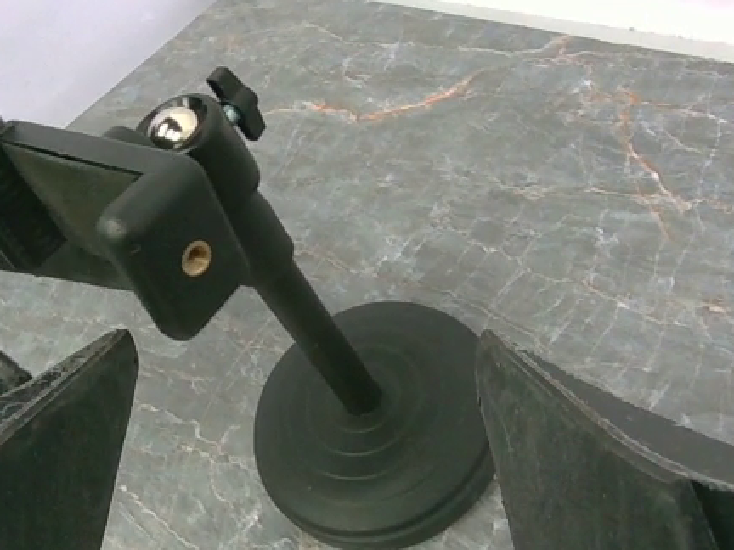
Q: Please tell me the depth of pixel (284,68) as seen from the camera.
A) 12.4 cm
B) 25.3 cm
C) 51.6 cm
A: C
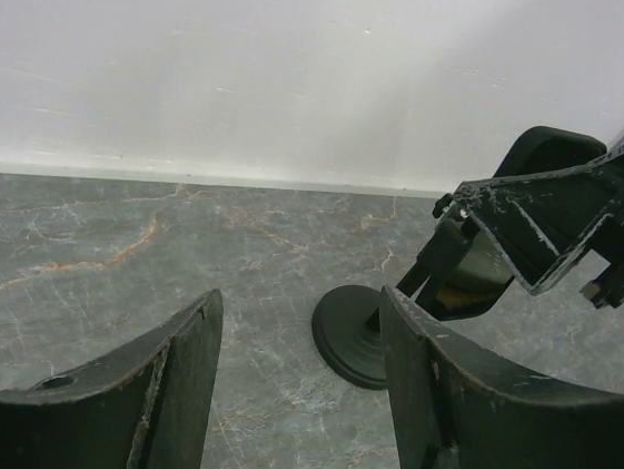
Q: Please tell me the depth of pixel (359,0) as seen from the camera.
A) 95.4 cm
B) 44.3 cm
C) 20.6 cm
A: B
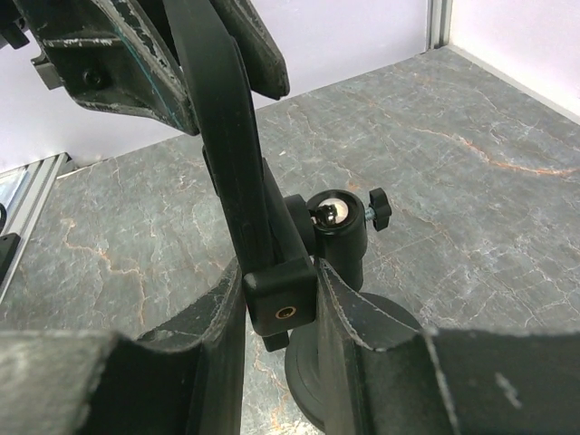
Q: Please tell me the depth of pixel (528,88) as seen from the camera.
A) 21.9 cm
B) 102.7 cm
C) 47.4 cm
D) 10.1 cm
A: C
